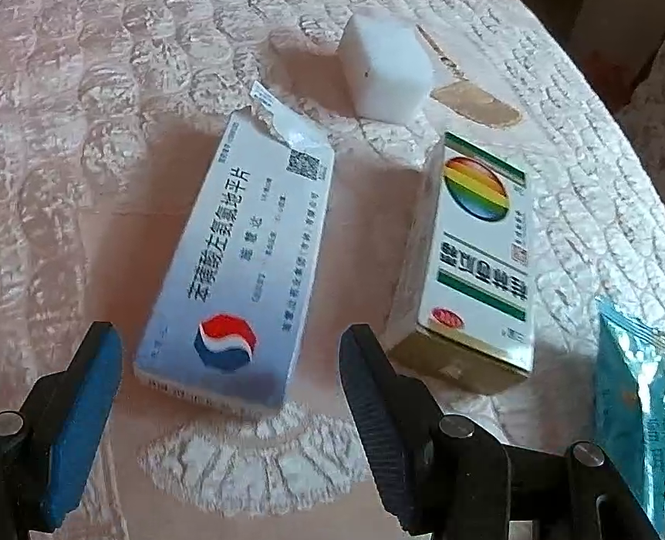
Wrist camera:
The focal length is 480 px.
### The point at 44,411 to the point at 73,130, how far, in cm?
about 14.4 cm

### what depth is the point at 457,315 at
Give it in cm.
about 15.8 cm

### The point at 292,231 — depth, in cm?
about 16.2 cm

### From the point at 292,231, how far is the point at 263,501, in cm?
about 9.0 cm

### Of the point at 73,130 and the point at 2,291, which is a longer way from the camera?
the point at 73,130

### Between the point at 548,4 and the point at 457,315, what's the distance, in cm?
about 144.1 cm

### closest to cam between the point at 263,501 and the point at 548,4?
the point at 263,501

